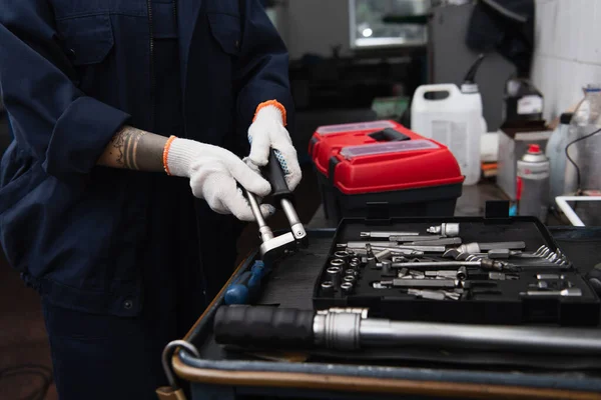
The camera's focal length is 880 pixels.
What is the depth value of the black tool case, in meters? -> The camera is 1.09 meters from the black tool case.
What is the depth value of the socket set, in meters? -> The camera is 1.21 meters from the socket set.
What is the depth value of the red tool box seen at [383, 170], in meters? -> The camera is 1.59 meters from the red tool box seen at [383, 170].
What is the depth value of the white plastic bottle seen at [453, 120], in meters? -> The camera is 2.13 meters from the white plastic bottle seen at [453, 120].
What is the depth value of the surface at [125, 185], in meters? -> The camera is 1.49 meters from the surface at [125, 185].
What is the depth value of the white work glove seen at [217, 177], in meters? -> The camera is 1.36 meters from the white work glove seen at [217, 177].
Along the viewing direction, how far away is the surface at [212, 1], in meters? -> About 1.56 meters.
